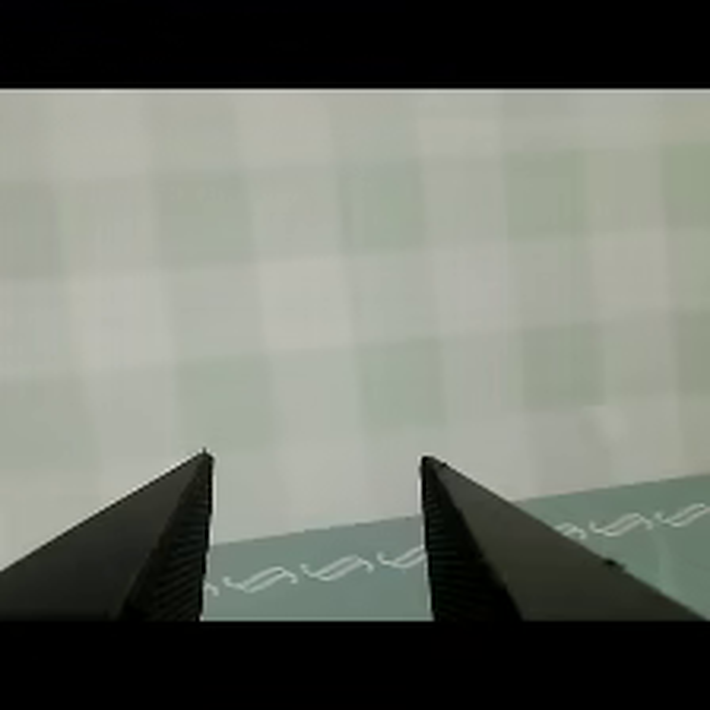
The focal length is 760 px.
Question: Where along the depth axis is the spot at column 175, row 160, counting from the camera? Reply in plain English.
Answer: The camera is 31.9 cm from the spot at column 175, row 160.

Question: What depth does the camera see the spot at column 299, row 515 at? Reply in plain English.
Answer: About 33.6 cm.

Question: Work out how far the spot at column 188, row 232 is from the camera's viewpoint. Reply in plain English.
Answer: It's roughly 32.2 cm from the lens.

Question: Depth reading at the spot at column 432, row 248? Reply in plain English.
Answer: 33.9 cm.

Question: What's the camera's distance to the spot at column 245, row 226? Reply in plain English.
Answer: Its depth is about 32.5 cm.

